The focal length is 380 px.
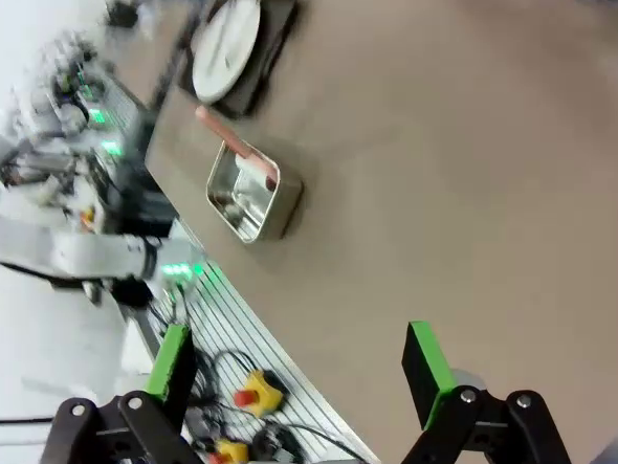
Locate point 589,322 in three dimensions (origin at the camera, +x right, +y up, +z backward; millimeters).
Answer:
(263, -84, -280)

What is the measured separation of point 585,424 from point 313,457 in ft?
1.831

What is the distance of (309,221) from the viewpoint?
0.547m

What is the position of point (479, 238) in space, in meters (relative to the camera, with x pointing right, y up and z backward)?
(0.178, -0.006, -0.371)

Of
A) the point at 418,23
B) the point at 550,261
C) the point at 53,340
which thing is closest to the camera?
the point at 550,261

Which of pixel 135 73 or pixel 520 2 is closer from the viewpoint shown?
pixel 520 2

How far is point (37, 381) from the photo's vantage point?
92.52 inches

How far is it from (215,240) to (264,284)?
17.7 centimetres

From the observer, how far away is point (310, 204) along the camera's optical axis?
548 millimetres

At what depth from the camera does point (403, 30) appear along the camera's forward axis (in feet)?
1.487

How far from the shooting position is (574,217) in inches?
11.80

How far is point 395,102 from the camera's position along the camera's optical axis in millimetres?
458

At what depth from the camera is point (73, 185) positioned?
8.523 feet

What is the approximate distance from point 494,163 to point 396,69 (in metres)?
0.190

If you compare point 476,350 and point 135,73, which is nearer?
point 476,350

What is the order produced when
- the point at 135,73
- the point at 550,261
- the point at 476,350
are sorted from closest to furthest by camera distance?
the point at 550,261 < the point at 476,350 < the point at 135,73

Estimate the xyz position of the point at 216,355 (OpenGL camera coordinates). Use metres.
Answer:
(-0.244, -0.325, -0.941)

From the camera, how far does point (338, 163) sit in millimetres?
519

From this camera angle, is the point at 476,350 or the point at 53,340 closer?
the point at 476,350

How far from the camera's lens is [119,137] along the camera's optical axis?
1.920 meters

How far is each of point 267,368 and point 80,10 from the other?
11.740 ft

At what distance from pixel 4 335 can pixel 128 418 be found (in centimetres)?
339.4

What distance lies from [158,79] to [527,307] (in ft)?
6.227
